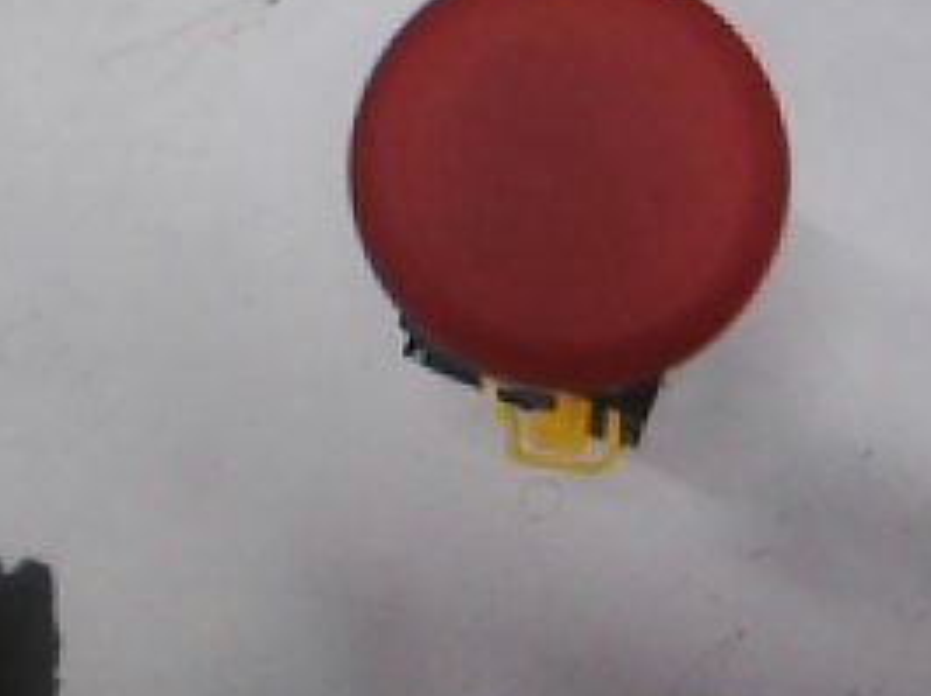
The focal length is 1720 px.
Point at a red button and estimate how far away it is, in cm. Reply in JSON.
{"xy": [572, 131], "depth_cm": 14.9}
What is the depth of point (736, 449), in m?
0.219
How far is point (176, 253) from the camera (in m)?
0.221
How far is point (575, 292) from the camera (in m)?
0.147
